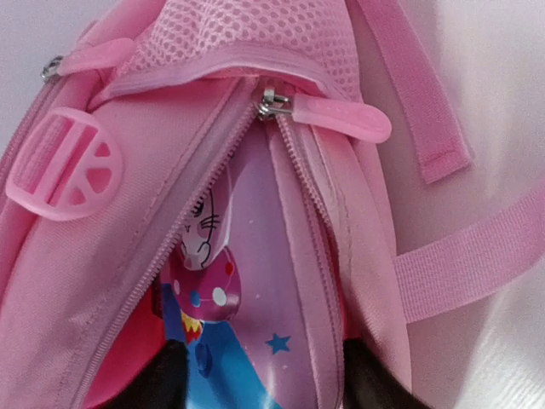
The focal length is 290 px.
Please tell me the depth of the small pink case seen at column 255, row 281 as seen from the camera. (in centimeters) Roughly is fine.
The camera is 8 cm from the small pink case seen at column 255, row 281.
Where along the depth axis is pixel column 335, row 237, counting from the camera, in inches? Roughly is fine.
I'd estimate 3 in.
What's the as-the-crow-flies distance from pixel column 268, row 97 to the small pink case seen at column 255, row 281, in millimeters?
55 mm or so.
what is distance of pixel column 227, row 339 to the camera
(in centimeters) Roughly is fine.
The depth is 8 cm.
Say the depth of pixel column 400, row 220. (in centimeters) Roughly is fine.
About 13 cm from the camera.
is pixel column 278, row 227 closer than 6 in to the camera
Yes
